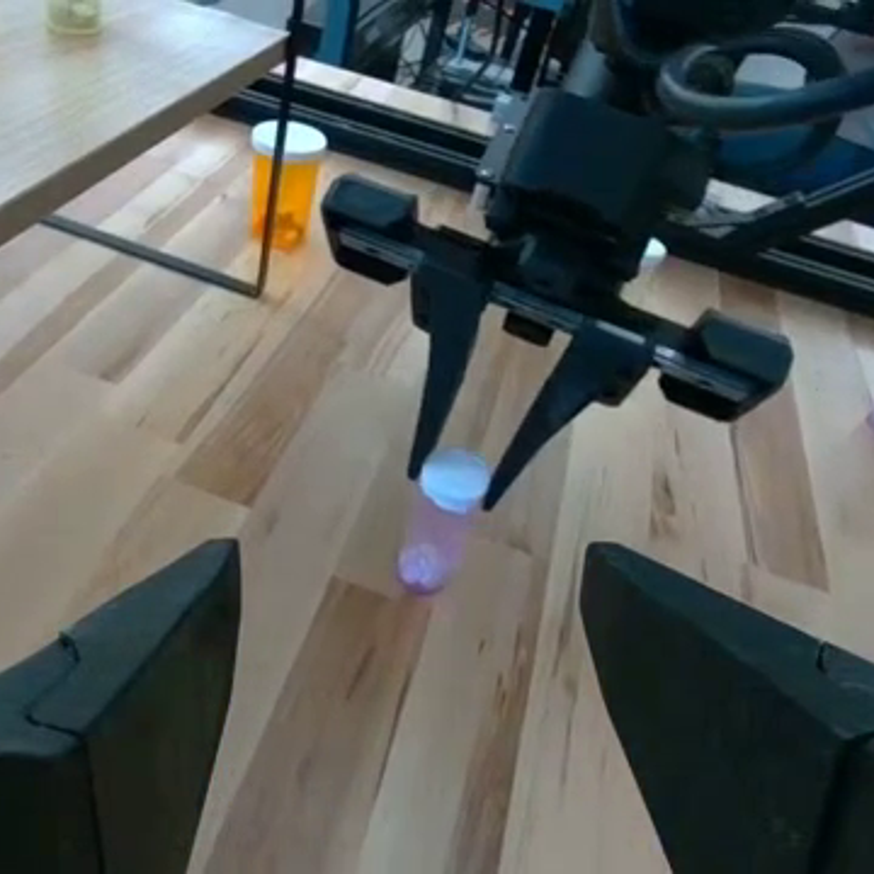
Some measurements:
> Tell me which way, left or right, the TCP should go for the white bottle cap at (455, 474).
right
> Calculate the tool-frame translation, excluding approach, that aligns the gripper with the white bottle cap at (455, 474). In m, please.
right: 0.03, down: 0.06
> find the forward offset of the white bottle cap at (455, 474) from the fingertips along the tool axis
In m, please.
0.17
